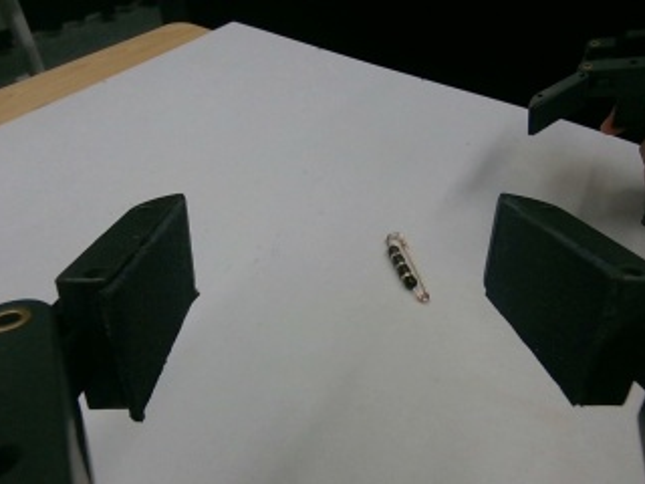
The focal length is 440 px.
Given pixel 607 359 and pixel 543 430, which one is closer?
pixel 607 359

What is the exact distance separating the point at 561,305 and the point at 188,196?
27.3 centimetres

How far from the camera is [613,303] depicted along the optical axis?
7.1 cm

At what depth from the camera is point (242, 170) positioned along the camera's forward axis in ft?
1.106

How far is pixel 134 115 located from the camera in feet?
1.265

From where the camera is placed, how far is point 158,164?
0.336m

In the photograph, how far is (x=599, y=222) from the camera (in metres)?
0.317

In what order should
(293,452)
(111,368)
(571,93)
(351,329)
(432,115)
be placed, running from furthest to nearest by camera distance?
1. (432,115)
2. (571,93)
3. (351,329)
4. (293,452)
5. (111,368)

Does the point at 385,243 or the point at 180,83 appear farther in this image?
the point at 180,83

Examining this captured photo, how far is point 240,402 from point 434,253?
0.506ft

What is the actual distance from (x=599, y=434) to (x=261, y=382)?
16.3 centimetres

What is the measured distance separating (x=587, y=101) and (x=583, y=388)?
10.11 inches

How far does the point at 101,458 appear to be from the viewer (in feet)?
0.604

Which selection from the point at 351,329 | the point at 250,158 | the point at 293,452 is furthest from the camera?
the point at 250,158

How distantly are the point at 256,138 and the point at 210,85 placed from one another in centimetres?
10.9

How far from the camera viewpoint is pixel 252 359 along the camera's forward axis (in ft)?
0.732

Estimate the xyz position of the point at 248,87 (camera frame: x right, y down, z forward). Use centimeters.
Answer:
(-7.3, -15.4, 43.1)

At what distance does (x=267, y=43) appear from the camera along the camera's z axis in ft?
1.659

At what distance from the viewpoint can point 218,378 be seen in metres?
0.215

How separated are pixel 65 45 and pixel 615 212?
229.0cm

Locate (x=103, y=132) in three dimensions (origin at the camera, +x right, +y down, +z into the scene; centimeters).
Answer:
(-18.7, -9.4, 36.6)

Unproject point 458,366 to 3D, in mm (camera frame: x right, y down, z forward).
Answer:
(71, 65, 229)

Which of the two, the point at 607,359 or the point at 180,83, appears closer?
the point at 607,359
